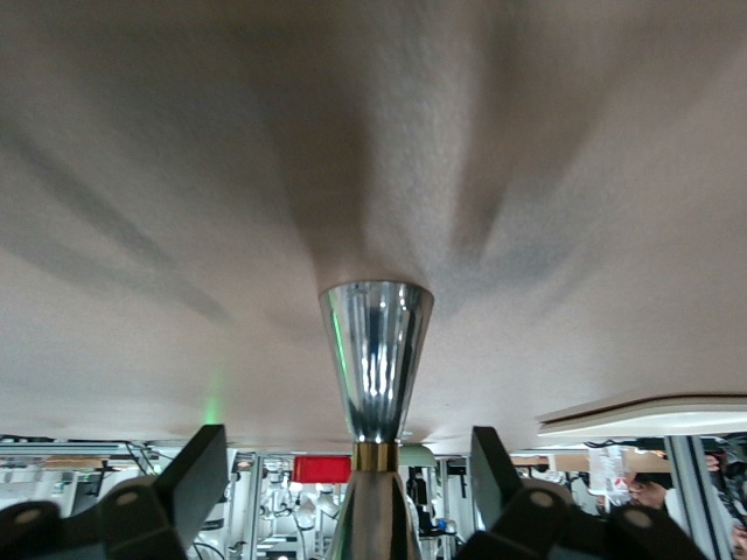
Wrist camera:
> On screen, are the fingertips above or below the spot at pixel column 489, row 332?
Below
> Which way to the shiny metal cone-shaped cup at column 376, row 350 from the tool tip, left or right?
Right
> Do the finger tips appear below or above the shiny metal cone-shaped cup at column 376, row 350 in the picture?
Below
